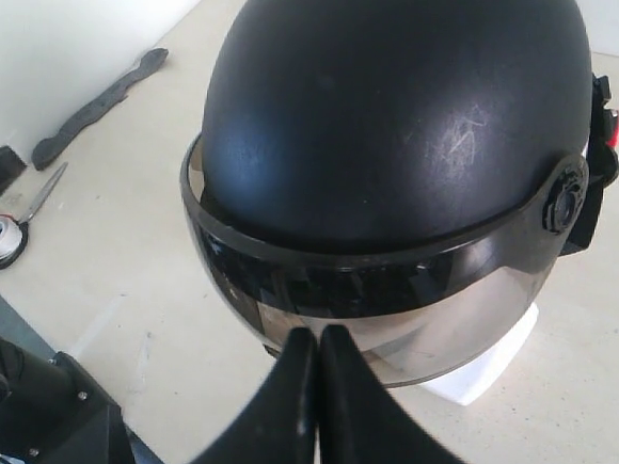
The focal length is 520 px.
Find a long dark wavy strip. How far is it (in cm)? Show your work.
Location: (97, 96)
Edge pixels: (33, 162), (164, 49)
Apparent size = sqrt((164 - 33)^2 + (162 - 49)^2) = 173 px
Physical size ≈ 29.9 cm
Distance from the camera = focal length * physical size / apparent size = 520 * 29.9 / 173 = 89.9 cm
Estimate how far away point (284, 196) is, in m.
0.232
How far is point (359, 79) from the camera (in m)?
0.218
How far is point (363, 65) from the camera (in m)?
0.218
